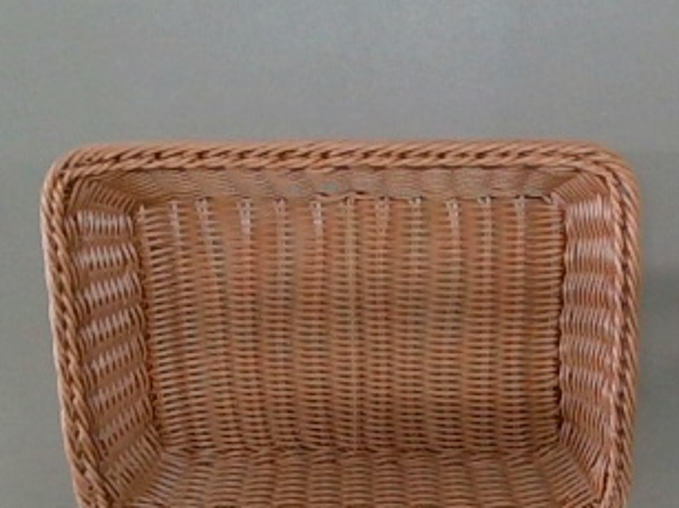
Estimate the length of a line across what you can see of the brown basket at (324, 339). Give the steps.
True span: about 33.8 cm
Edge pixels: (56, 341), (635, 341)
Apparent span = 635 - 56 = 579 px
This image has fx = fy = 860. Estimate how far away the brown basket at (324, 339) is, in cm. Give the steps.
Distance from the camera = focal length * true span / apparent span = 860 * 33.8 / 579 = 50.2 cm
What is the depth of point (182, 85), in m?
0.53
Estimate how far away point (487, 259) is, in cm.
54.5
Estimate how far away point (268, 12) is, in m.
0.52
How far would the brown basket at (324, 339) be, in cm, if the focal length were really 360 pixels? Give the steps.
Distance from the camera = focal length * true span / apparent span = 360 * 33.8 / 579 = 21.0 cm
